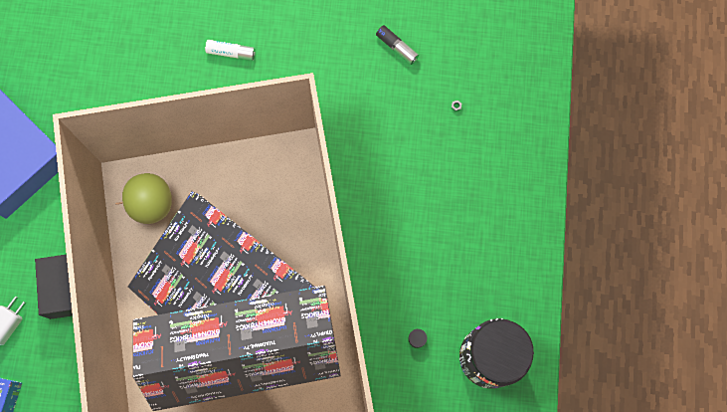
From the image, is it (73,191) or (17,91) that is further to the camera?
(17,91)

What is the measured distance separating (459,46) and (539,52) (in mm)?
112

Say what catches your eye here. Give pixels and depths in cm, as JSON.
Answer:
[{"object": "battery", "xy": [397, 45], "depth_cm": 115.6}, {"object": "box", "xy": [234, 348], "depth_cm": 86.0}]

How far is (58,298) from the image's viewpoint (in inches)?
40.85

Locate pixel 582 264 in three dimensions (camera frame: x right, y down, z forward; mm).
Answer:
(462, 123, 1764)

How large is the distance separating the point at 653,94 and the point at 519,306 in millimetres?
974

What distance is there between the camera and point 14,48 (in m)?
1.17

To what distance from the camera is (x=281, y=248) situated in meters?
1.10

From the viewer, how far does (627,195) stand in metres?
1.80

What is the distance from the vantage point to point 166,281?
3.229ft

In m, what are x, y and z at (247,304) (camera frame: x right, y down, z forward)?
(-0.124, 0.104, 0.894)

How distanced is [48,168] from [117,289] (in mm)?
181

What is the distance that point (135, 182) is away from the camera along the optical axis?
3.459 feet

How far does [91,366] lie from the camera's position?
923mm

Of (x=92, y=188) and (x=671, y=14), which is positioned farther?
(x=671, y=14)

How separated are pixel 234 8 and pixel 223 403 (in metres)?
0.54

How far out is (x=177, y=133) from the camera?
1.07 meters
